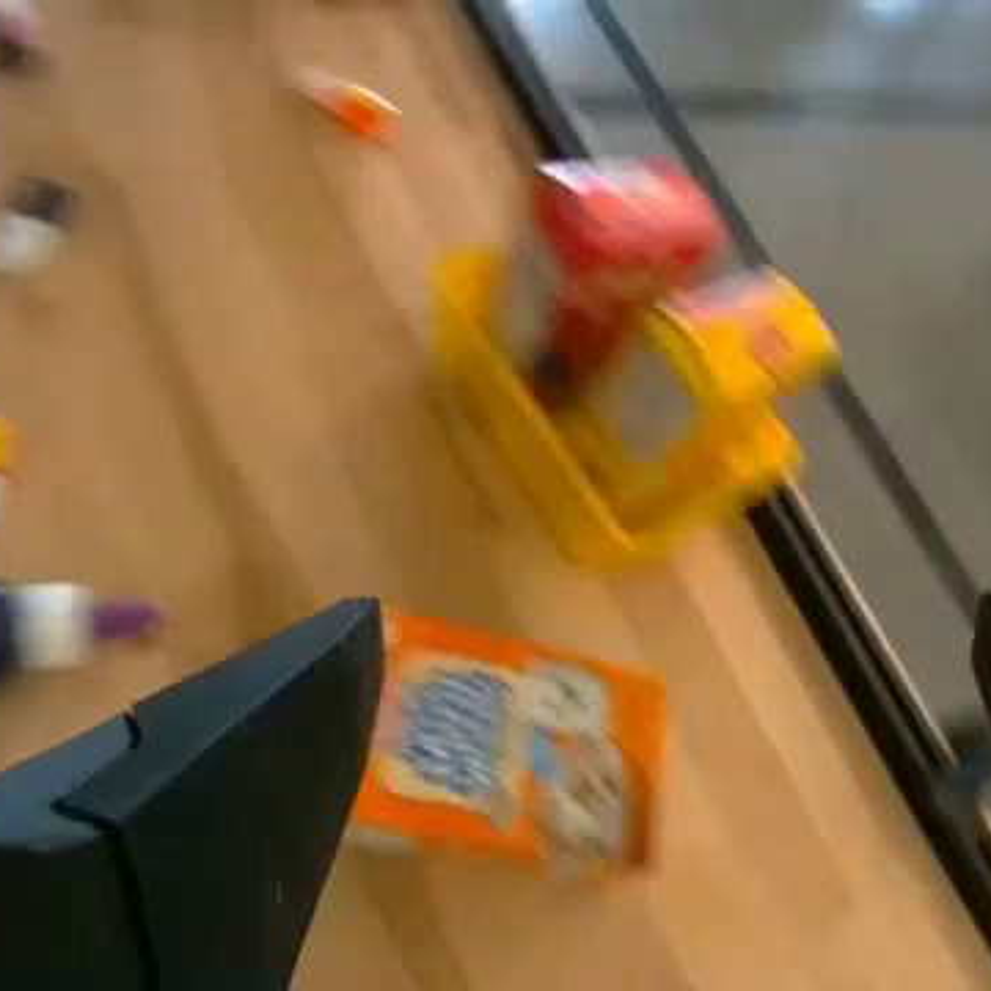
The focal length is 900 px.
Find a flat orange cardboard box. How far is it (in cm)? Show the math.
Location: (507, 744)
Edge pixels: (498, 855), (533, 643)
Span in pixels = sqrt((533 - 498)**2 + (855 - 643)**2) = 215 px
True span ~ 7.3 cm
Depth = focal length * true span / span in pixels = 900 * 7.3 / 215 = 30.6 cm
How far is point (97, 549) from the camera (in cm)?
32.6
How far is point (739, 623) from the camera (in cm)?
42.6
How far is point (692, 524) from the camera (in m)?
0.382
